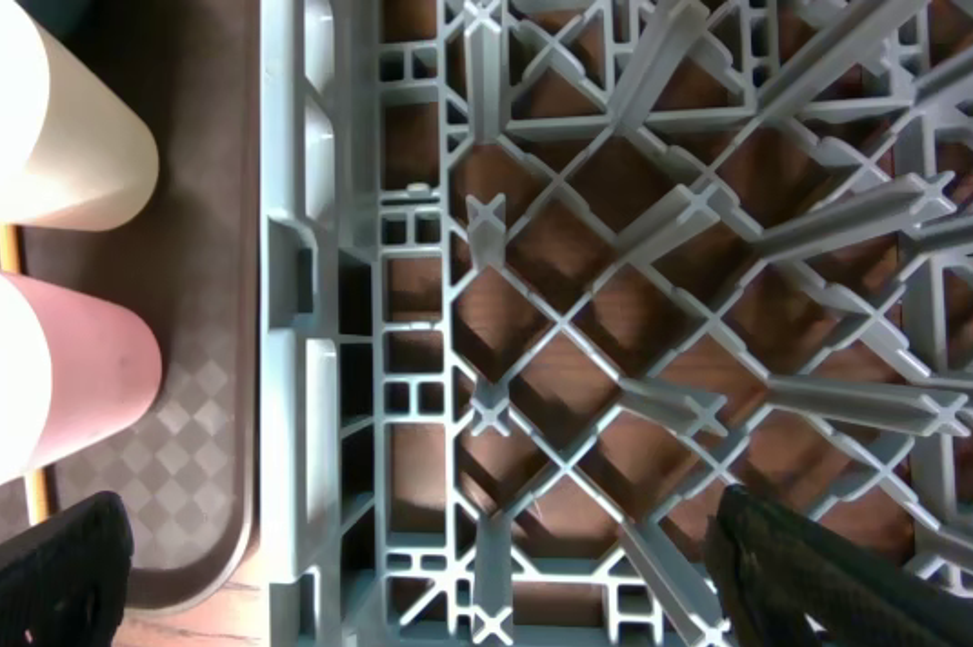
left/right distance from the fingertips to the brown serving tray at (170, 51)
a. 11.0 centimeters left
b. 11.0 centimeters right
a.
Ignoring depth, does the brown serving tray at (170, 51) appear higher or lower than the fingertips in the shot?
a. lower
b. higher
b.
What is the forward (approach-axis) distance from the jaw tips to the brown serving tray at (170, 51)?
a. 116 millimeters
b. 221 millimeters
b.
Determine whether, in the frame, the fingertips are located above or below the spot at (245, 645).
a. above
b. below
a.
